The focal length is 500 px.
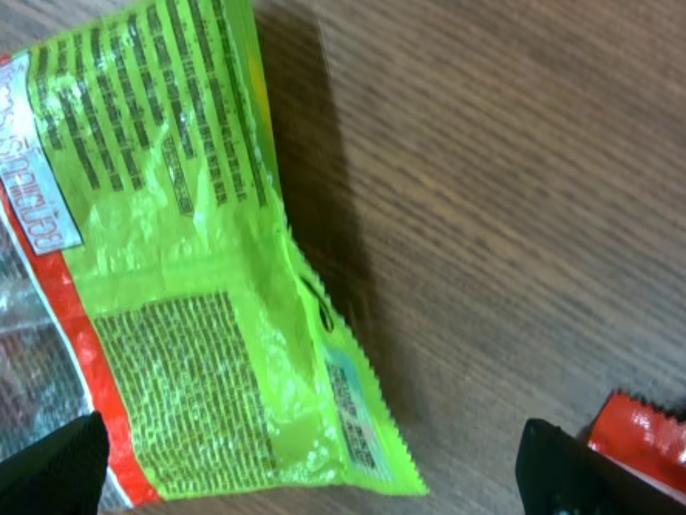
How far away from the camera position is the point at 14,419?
0.457ft

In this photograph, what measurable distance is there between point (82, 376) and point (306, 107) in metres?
0.093

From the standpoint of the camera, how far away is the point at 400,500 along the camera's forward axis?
152mm

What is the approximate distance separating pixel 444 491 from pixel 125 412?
9.4 cm

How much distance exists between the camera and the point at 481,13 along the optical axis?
12.4cm

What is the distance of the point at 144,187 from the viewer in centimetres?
11.1

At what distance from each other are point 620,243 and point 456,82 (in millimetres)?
59

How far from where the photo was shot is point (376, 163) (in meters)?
0.133

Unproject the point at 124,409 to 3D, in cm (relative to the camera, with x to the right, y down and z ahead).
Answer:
(-5.9, 4.1, 13.1)

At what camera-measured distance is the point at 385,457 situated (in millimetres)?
127

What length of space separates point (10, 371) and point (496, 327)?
0.135 meters

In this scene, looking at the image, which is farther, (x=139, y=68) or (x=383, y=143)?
(x=383, y=143)

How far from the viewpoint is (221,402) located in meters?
0.129

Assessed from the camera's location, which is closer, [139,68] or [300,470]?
[139,68]

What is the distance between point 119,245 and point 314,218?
51 millimetres

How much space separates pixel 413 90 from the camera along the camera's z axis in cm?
12.9

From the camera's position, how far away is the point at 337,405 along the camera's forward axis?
0.419 feet

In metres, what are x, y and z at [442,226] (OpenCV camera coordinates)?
(0.026, -0.008, 0.135)

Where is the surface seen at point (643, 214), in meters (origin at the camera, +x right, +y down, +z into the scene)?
(0.076, -0.011, 0.130)
